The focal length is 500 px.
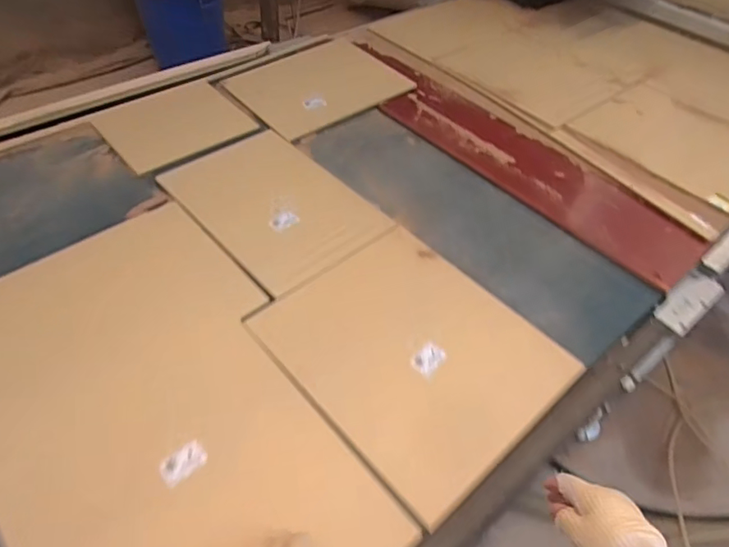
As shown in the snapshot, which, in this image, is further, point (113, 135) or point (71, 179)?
point (113, 135)

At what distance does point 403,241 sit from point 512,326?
277 mm

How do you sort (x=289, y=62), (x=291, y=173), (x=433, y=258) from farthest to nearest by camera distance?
(x=289, y=62) > (x=291, y=173) > (x=433, y=258)

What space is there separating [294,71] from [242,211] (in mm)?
593

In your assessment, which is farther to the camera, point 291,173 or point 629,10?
point 629,10

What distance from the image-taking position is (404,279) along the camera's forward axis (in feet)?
3.233

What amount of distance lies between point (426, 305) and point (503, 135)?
0.612 meters

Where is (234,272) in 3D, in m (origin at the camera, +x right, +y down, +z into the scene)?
(-0.247, -0.002, 0.957)

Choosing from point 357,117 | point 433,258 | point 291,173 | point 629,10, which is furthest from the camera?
point 629,10

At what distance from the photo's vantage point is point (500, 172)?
1.197 m

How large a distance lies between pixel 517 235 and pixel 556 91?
25.36 inches

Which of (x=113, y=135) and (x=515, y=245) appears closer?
(x=515, y=245)

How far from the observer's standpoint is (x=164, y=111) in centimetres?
130.5

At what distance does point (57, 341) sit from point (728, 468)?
1.768 meters

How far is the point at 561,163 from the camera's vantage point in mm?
1236

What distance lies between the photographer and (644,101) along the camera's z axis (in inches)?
54.60

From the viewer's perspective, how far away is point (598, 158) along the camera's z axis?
1244 millimetres

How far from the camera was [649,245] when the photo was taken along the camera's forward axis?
3.472 ft

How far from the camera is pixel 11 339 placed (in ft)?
2.486

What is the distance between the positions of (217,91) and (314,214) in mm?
551

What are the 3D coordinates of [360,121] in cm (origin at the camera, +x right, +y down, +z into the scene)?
(-1.0, -39.9, 132.9)

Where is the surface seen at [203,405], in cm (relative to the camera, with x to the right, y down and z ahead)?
(-24.9, 20.3, 77.3)

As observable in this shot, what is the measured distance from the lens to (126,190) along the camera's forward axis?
109.3 cm
